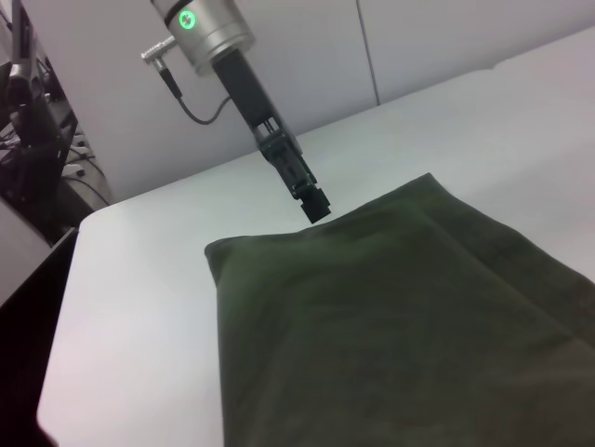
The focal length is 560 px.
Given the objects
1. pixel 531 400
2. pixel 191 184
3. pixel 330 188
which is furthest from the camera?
pixel 191 184

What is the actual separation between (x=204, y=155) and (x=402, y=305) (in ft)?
1.595

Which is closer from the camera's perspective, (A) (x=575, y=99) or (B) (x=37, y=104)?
(A) (x=575, y=99)

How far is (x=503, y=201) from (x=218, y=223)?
29.4 cm

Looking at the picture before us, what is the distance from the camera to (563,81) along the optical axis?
26.77 inches

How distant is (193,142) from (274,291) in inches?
16.03

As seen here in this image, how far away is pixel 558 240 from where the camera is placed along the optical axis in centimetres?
40.2

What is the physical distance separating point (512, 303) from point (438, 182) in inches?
7.33

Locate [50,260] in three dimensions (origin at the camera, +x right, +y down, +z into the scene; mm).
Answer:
(-276, 38, 622)

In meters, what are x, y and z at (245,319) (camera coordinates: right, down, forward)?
(-0.042, 0.070, 0.414)

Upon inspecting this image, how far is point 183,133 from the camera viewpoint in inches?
30.59

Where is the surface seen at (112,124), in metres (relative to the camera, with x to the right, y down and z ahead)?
(-0.252, -0.133, 0.749)

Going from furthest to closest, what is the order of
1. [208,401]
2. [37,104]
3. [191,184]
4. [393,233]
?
[37,104]
[191,184]
[393,233]
[208,401]

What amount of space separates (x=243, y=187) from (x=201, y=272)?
18.4cm

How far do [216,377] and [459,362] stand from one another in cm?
16.4

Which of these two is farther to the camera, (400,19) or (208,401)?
(400,19)

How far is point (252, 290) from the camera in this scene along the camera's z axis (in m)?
0.445

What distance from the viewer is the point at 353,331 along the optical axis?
1.230 feet

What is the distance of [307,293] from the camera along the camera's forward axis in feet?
1.396

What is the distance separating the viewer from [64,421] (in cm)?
39.0

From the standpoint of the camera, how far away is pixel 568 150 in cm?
52.2

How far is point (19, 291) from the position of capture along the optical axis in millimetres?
577

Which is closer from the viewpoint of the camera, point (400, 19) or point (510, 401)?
point (510, 401)
